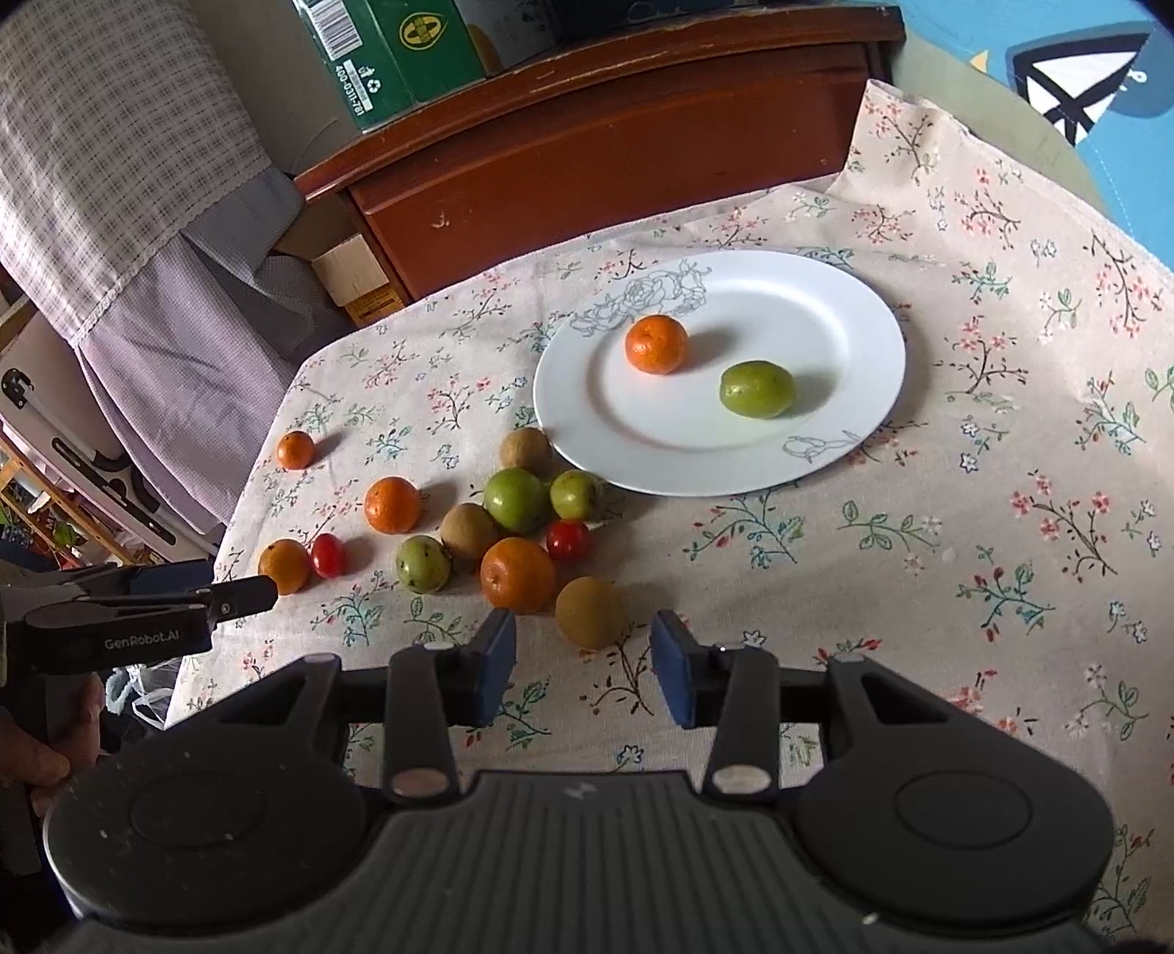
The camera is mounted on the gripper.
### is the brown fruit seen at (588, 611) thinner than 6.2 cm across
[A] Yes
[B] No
[A] Yes

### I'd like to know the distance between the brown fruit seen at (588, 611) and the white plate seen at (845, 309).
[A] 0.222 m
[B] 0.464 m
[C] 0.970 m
[A] 0.222 m

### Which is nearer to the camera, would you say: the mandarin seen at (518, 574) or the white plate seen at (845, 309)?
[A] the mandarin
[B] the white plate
[A] the mandarin

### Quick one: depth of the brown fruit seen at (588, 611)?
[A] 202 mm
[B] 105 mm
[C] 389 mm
[A] 202 mm

